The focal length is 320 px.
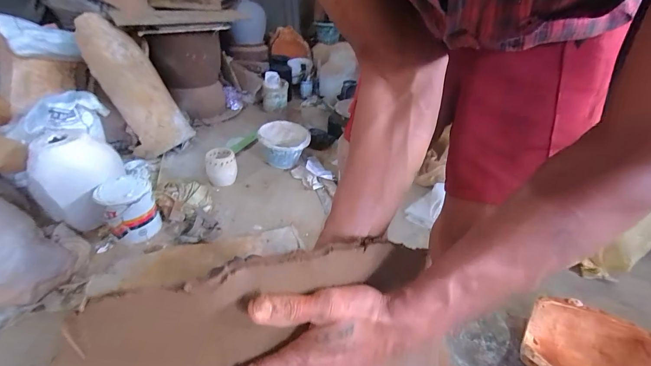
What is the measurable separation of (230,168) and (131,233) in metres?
0.501

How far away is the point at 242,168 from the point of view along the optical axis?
1.624 m

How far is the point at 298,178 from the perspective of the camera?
1.600 meters

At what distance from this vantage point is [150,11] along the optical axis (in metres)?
1.934

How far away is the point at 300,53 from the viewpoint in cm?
275.9

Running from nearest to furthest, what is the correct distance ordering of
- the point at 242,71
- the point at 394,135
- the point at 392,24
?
the point at 392,24
the point at 394,135
the point at 242,71

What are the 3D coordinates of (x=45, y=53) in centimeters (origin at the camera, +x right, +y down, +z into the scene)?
(-138.5, -63.8, 157.7)

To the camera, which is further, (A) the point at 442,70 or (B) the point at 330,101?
(B) the point at 330,101

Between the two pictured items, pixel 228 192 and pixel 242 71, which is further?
pixel 242 71

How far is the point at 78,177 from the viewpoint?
42.36 inches

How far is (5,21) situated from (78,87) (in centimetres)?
37.2

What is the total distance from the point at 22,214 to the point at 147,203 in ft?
1.126

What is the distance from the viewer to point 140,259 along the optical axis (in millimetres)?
1127

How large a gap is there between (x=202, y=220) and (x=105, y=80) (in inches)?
35.07

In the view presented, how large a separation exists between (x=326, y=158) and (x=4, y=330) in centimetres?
139.8

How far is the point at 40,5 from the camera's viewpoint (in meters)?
2.002

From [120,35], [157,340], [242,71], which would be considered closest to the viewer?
[157,340]

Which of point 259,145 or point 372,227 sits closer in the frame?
point 372,227

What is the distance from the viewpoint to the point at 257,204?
1.435m

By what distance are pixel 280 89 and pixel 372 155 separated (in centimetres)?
205.6

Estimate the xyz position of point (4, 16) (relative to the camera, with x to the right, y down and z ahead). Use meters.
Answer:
(-1.525, -0.792, 1.514)

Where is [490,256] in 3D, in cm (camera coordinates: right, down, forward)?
(13.3, 5.9, 25.6)

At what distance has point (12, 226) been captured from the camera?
3.132 ft
